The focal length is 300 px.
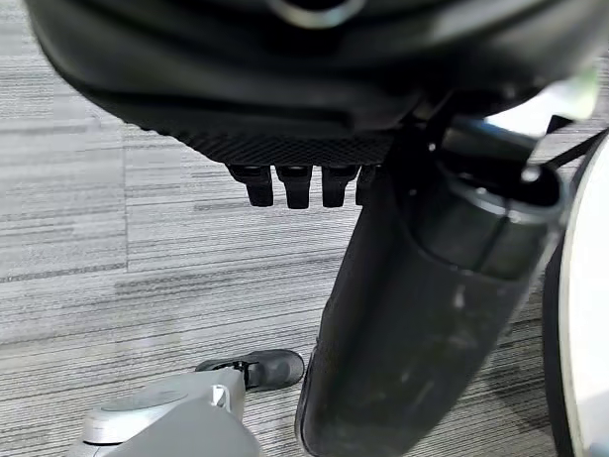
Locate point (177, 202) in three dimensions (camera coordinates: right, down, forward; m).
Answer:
(-0.252, -0.051, 0.623)

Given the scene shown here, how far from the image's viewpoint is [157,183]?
63.0 cm

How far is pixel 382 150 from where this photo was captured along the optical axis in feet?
0.235

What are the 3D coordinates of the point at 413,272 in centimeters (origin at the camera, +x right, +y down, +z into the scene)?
(1.8, 0.7, 4.9)

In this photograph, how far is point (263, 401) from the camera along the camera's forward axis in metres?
0.531

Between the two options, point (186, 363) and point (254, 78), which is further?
point (186, 363)

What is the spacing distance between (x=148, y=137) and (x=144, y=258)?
0.259 meters

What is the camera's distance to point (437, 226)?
4.6cm

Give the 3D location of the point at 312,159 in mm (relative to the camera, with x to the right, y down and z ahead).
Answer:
(2, -19, 83)

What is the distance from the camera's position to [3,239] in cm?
56.6

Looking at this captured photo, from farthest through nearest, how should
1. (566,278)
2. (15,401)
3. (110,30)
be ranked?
(15,401) → (566,278) → (110,30)

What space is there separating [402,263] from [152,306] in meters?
0.605

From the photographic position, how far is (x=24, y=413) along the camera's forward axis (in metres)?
0.494

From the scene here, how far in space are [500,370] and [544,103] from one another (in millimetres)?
747

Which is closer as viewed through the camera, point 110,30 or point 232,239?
point 110,30

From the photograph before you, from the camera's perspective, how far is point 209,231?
0.613 metres

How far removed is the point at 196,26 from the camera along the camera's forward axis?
1.73 inches

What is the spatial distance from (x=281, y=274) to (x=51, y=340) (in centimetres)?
40.5

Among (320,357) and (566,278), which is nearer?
(320,357)

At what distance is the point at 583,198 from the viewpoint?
0.955 ft

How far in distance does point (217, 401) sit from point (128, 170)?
21.33 inches

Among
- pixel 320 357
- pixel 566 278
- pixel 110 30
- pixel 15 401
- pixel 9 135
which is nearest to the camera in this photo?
pixel 110 30

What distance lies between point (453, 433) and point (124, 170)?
0.831 meters
